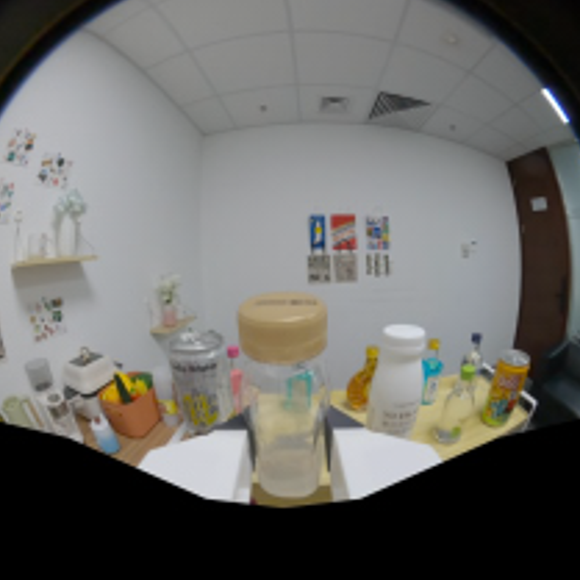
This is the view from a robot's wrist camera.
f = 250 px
Would the point at (351, 212) be more than 100 cm from the camera in this shot?
A) No
B) Yes

B)

How far away does the cluttered table near (431, 425) sit from the point where this was shot?
A) 23.7 cm
B) 16.5 cm

A)

What's the distance from my viewpoint to the point at (109, 262)?
A) 92.6 cm
B) 136.2 cm
C) 63.0 cm
D) 200.3 cm

A)

How far is the point at (326, 251) from where the picture was taken?
A) 353.3 cm
B) 198.0 cm

B)

Is the point at (165, 129) or the point at (137, 131) the nearer one?
A) the point at (165, 129)
B) the point at (137, 131)

B)

Distance between the point at (384, 420) and the cluttered table near (431, 425) please
A) 26.5 cm
B) 12.9 cm

B)

